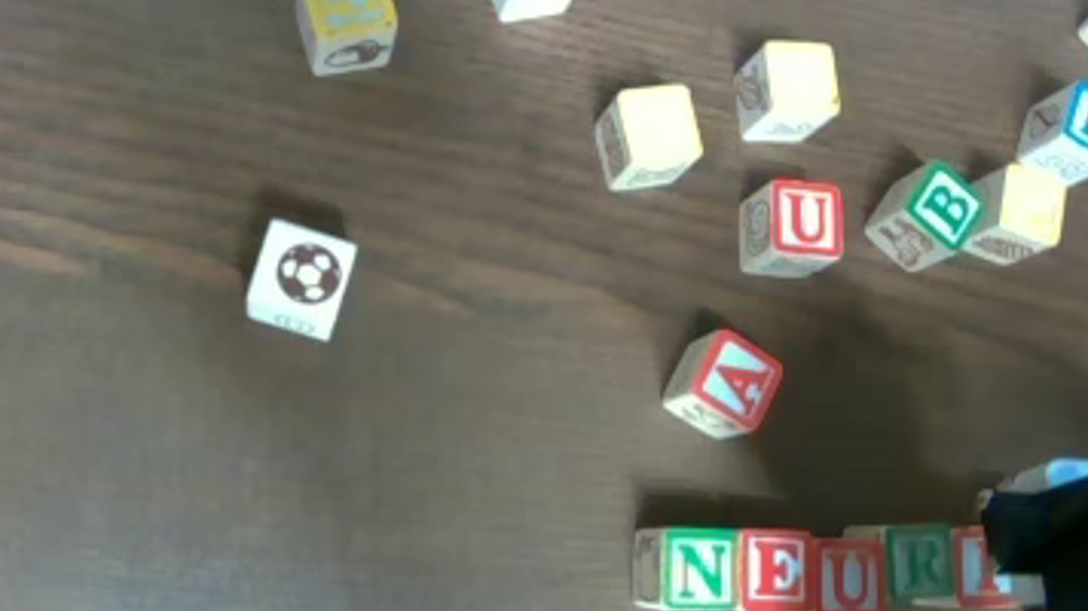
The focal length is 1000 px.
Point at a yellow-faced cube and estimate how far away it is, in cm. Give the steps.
Pixel: (346, 13)
Endpoints: (298, 20), (391, 7)
Span in the image = √((391 − 298)² + (20 − 7)²) = 94 px
Actual span ≈ 3.4 cm
Depth = focal length × actual span ÷ span in the image = 1000 × 3.4 ÷ 94 = 36.2 cm
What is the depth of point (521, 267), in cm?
39.0
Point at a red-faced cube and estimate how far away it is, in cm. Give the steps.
Pixel: (796, 209)
Endpoints: (741, 229), (841, 229)
Span in the image = 841 − 741 = 100 px
Actual span ≈ 3.9 cm
Depth = focal length × actual span ÷ span in the image = 1000 × 3.9 ÷ 100 = 39.0 cm
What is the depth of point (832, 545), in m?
0.37
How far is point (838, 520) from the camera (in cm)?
40.8
